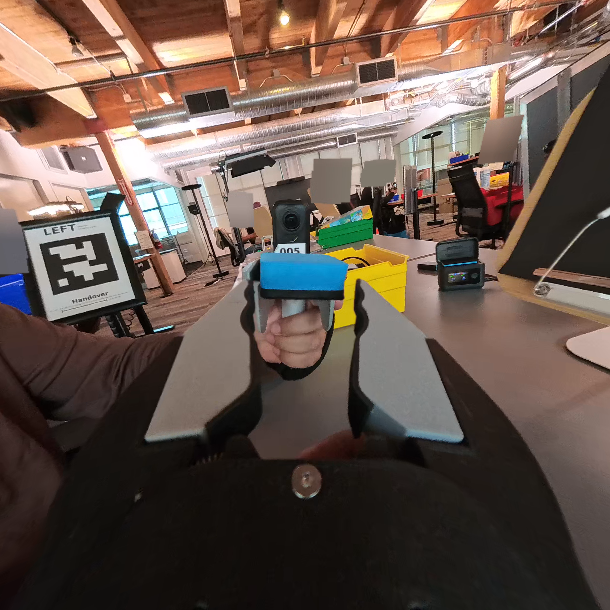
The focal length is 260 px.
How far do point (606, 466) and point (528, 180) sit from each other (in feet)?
2.692

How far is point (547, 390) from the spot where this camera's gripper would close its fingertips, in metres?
0.270

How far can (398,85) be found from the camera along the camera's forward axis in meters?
4.259

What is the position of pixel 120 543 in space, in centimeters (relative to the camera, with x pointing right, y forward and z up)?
(-3.0, 4.2, -3.9)

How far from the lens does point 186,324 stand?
311.8cm

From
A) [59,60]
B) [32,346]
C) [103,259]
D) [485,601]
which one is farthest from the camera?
[59,60]

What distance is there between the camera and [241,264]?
4.684 feet

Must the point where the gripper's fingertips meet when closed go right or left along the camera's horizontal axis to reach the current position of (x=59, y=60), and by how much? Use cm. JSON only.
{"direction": "left", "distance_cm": 299.9}

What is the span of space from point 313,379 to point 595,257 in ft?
0.993

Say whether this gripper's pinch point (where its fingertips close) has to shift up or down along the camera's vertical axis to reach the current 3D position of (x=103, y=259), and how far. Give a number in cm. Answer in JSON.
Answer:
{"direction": "up", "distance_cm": 11.4}

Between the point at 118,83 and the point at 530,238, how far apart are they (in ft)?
17.564

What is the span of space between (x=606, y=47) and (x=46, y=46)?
4.960 metres

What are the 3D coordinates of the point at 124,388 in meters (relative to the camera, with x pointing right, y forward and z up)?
(-0.260, 0.369, -0.120)

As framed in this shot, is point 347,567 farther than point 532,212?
No

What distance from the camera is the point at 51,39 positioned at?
2870 millimetres

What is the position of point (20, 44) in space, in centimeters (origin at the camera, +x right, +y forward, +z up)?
(-309.4, 278.6, 284.1)

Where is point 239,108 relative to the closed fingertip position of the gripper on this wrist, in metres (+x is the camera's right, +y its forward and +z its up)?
(-1.033, 3.859, 3.062)

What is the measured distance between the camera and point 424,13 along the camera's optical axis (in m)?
3.754

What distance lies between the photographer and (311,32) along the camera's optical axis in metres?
3.772

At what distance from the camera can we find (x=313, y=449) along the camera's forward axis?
0.782 feet

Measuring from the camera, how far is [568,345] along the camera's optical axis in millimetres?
291

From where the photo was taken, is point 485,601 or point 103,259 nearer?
point 485,601

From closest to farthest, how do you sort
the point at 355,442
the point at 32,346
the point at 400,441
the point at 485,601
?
the point at 485,601 < the point at 400,441 < the point at 355,442 < the point at 32,346

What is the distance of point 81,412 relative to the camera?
0.360 metres

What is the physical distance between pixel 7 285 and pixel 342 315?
1.997m

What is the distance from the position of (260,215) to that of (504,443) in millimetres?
2005

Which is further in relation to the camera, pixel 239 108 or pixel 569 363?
pixel 239 108
